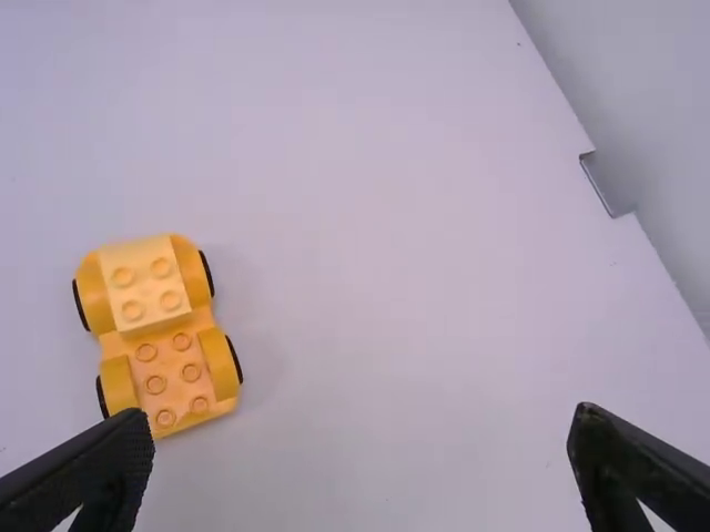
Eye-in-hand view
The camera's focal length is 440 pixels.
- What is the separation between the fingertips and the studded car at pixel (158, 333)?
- The studded car at pixel (158, 333) is 144 mm away.
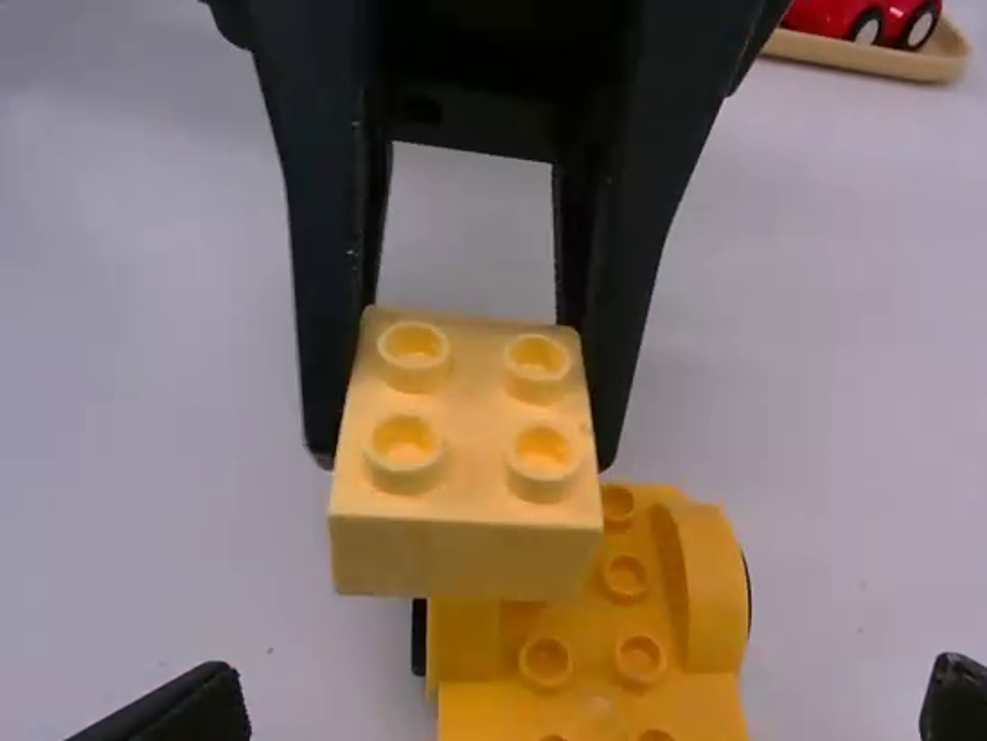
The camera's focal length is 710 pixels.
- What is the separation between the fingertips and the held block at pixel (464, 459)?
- The held block at pixel (464, 459) is 36 mm away.
